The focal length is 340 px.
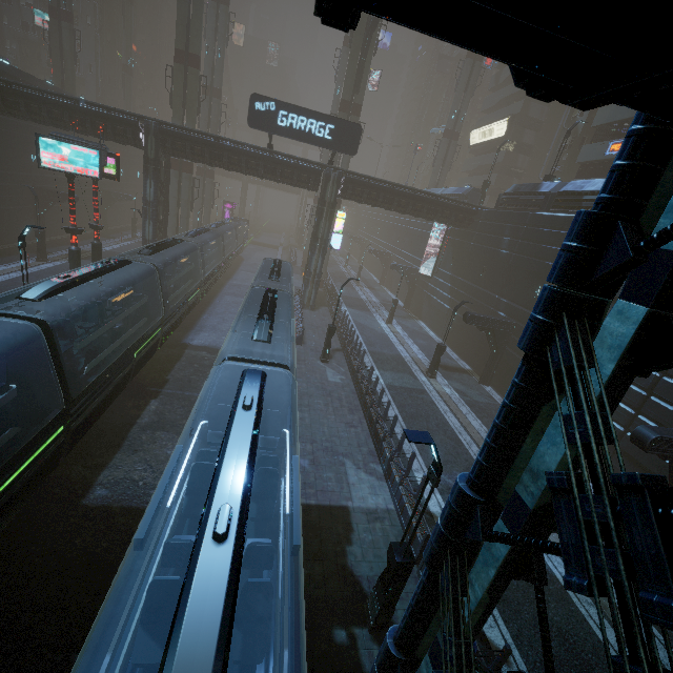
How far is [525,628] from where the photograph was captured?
9.13 metres

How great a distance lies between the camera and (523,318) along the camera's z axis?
21984 mm

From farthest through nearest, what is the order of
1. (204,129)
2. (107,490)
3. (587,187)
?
(204,129) → (587,187) → (107,490)

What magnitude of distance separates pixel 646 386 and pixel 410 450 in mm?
10341

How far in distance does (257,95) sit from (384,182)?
11.5 metres

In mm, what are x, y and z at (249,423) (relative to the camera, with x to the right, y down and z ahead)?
(-1620, 1620, 6285)

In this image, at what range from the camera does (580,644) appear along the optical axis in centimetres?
908

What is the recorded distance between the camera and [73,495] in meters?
10.9

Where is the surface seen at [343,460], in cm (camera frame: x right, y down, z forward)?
(28, 502, 1366)

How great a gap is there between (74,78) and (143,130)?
25.8m

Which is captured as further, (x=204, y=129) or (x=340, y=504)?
(x=204, y=129)

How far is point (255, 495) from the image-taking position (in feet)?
21.8

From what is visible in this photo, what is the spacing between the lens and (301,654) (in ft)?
24.7

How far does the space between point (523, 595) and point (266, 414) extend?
9.42 meters

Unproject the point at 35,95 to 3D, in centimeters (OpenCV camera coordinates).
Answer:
(-2014, -1614, 2250)

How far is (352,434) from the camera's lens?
15344 mm

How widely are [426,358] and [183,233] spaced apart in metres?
28.6

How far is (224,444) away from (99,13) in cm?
7762

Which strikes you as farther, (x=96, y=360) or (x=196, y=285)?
(x=196, y=285)

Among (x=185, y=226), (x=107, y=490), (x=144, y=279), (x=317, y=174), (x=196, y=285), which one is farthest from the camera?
(x=185, y=226)

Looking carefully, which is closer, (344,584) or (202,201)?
(344,584)

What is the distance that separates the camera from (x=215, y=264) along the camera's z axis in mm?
32719

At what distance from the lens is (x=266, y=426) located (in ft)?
27.6
